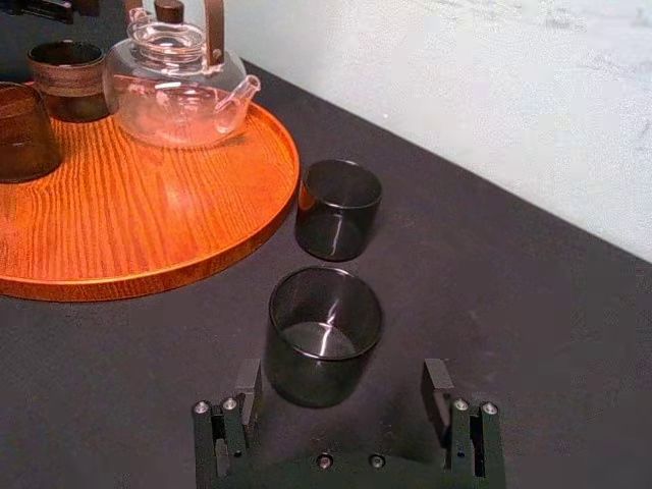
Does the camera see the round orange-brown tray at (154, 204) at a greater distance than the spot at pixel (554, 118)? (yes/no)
no
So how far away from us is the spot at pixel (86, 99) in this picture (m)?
approximately 0.401 m
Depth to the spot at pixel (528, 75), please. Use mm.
approximately 398 mm
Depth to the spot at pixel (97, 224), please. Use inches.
approximately 12.5 in
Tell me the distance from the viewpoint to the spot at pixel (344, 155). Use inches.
approximately 17.9 in
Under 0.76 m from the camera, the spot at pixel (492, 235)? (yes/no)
yes
